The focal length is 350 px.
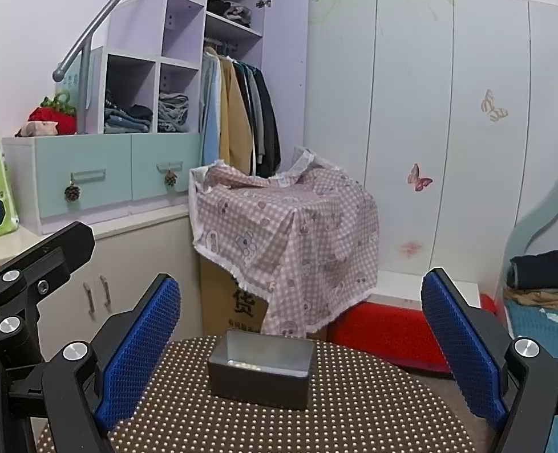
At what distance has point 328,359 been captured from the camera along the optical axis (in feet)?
1.91

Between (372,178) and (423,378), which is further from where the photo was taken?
(372,178)

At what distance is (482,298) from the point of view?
1.51 m

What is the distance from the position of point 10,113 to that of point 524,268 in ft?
7.03

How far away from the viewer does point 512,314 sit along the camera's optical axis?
117.8 cm

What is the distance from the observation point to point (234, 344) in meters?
0.51

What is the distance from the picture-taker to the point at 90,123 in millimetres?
1031

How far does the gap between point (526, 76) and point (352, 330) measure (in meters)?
1.47

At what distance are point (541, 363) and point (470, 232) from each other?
1.73 meters

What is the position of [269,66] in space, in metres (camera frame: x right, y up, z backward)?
(-0.058, 0.863, -1.772)

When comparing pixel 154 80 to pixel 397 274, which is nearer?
pixel 154 80

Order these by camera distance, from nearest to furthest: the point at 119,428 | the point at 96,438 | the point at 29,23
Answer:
the point at 96,438
the point at 119,428
the point at 29,23

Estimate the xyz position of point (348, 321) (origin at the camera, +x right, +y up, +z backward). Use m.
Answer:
(0.316, -0.443, -1.566)

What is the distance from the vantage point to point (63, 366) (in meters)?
0.07

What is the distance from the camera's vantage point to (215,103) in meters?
1.42

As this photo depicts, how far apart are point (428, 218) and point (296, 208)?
85.0cm

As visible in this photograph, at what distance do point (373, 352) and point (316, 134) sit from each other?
1149mm

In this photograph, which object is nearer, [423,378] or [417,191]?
[423,378]

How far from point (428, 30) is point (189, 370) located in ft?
5.68

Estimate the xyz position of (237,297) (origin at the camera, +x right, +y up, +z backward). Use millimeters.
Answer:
(-161, -276, -1350)

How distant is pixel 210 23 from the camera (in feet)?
4.74

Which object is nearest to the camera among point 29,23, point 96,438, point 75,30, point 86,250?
point 96,438

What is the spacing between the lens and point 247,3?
1.73 metres
